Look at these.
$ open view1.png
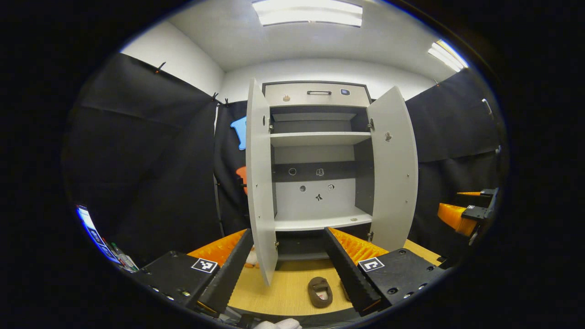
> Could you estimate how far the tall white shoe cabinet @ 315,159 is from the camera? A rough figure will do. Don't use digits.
eighty-two centimetres
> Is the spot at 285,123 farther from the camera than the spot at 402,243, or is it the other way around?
the spot at 285,123
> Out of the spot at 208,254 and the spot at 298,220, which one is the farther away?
the spot at 298,220
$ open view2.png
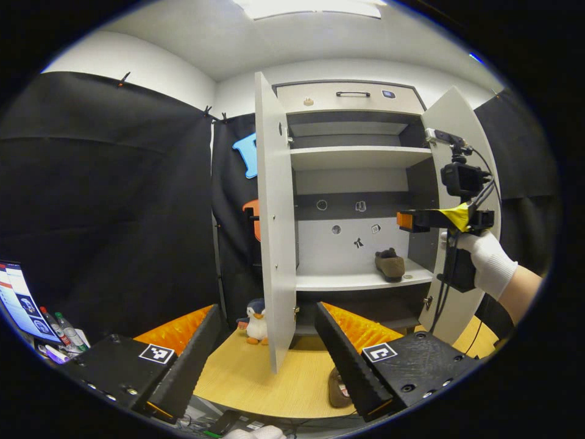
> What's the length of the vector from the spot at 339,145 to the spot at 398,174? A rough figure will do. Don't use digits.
twenty-eight centimetres
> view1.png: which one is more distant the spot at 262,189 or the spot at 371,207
the spot at 371,207
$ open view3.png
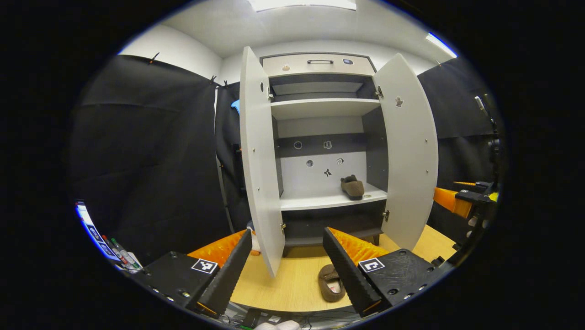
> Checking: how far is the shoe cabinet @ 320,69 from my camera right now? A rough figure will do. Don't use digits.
forty-six centimetres
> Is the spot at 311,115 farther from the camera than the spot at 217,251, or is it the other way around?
the spot at 311,115
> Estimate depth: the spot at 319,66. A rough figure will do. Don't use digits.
forty-six centimetres
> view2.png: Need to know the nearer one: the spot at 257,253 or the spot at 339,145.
the spot at 339,145
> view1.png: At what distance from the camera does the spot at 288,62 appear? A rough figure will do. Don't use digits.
one hundred forty-seven centimetres
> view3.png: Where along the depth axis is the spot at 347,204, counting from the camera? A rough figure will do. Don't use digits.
fifty-one centimetres
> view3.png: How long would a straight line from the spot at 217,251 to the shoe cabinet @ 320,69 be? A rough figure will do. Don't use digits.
sixty-seven centimetres
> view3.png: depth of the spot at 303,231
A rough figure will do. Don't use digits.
sixty centimetres
